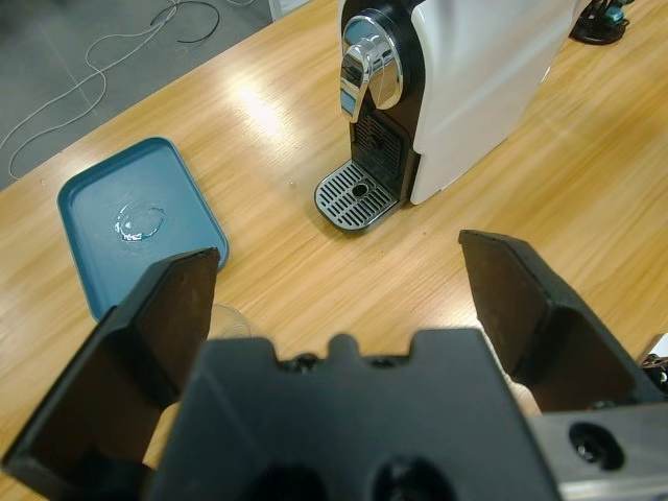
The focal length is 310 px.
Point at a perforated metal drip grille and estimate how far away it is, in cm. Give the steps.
Position in the image: (351, 198)
Edge pixels: (331, 220), (371, 179)
Span in pixels = sqrt((371 - 331)^2 + (220 - 179)^2) = 57 px
Physical span: about 7.1 cm
Distance from the camera = focal length * physical span / span in pixels = 310 * 7.1 / 57 = 38.6 cm
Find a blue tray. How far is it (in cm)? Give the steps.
Position in the image: (136, 211)
Edge pixels: (71, 250), (202, 195)
Span in pixels = sqrt((202 - 71)^2 + (250 - 195)^2) = 142 px
Physical span: about 17.4 cm
Distance from the camera = focal length * physical span / span in pixels = 310 * 17.4 / 142 = 38.0 cm
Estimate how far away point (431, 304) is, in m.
0.339
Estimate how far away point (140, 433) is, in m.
0.076
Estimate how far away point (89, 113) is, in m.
1.529
